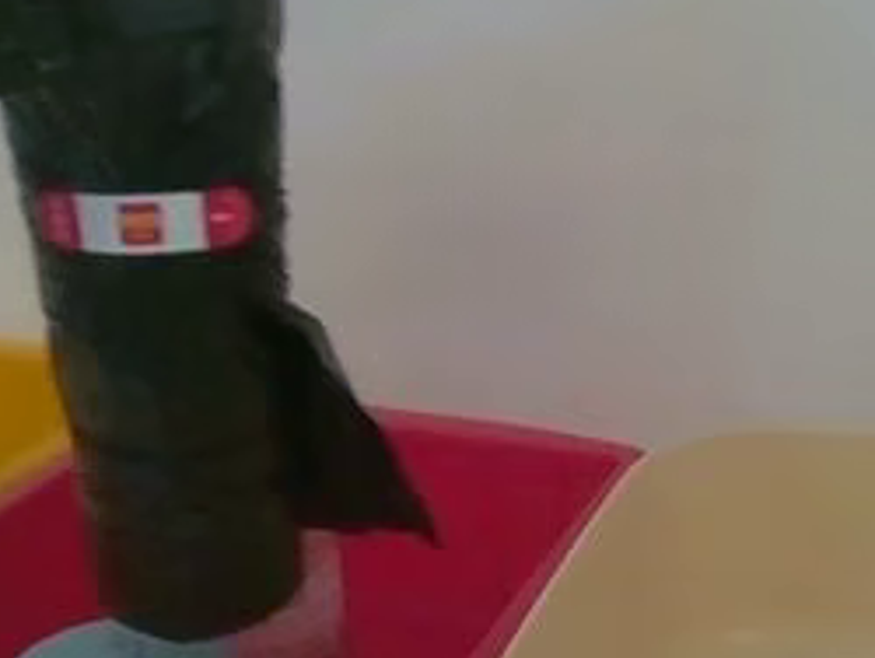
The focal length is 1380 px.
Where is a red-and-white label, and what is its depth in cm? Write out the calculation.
Position in the image: (92, 222)
Opposite edges: (40, 223), (253, 219)
Span in pixels = √((253 − 40)² + (223 − 219)²) = 213 px
Actual span ≈ 3.7 cm
Distance = focal length × actual span ÷ span in pixels = 1380 × 3.7 ÷ 213 = 24.0 cm
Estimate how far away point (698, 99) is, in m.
0.465
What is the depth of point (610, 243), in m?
0.498
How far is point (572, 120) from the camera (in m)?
0.482
